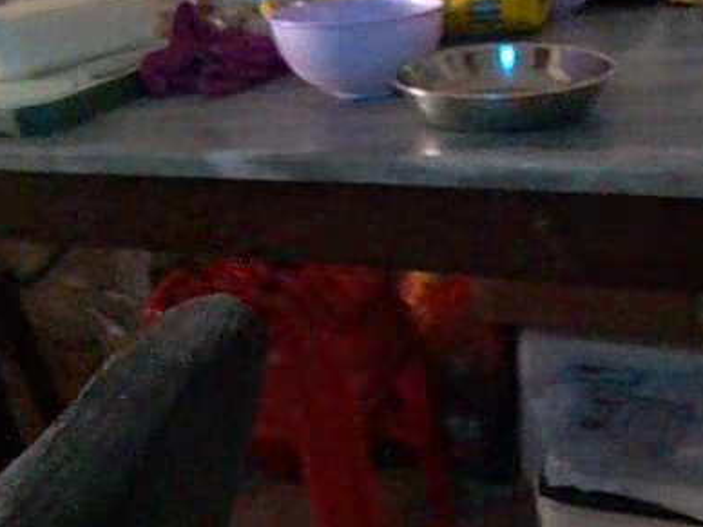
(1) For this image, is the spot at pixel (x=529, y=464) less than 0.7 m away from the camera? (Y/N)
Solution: N
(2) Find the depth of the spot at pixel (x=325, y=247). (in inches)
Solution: 20.5 in
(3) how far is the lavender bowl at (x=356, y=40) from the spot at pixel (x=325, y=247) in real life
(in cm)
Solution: 15.4 cm
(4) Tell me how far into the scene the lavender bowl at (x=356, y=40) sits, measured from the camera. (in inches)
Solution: 21.4 in
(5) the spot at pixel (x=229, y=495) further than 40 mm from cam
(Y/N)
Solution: Y
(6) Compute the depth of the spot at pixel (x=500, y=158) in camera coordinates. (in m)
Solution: 0.431 m
